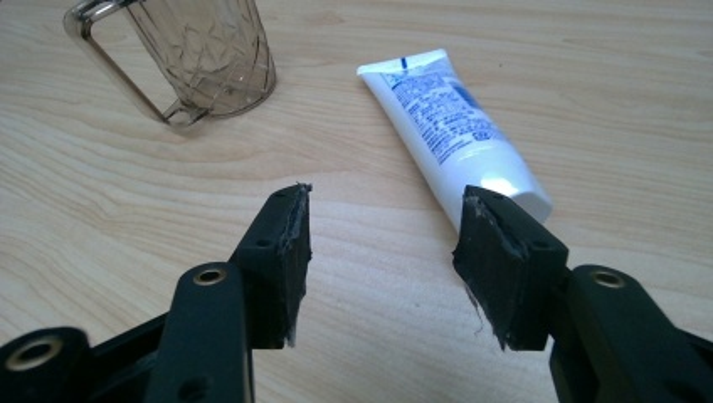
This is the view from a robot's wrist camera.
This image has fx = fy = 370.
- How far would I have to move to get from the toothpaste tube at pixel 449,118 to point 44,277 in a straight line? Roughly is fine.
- 22 cm
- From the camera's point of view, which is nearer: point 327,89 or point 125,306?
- point 125,306
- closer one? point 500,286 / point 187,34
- point 500,286
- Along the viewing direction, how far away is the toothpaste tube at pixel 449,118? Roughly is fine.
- 17 cm
